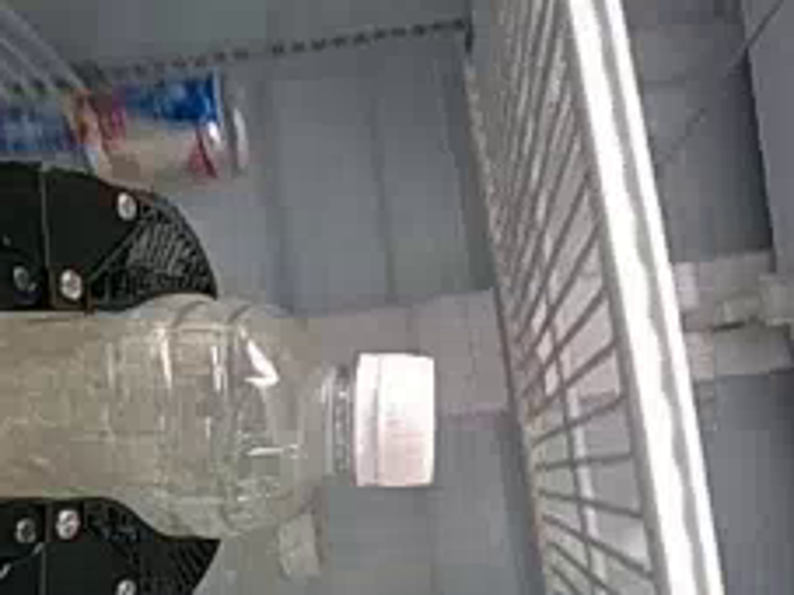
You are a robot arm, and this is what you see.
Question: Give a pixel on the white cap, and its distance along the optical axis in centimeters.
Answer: 397,418, 15.9 cm

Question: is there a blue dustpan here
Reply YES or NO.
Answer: NO

